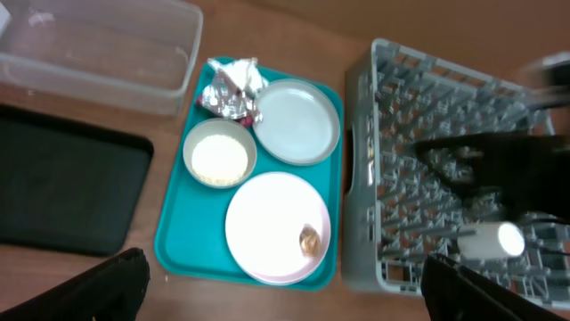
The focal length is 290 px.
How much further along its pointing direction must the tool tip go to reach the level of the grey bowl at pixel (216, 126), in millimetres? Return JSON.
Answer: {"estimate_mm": 412}
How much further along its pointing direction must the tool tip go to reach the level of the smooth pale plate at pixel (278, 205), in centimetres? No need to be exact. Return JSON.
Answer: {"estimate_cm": 36}
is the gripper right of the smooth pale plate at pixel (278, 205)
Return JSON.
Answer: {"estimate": true}
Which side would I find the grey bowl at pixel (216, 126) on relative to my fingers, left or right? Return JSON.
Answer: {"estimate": "left"}
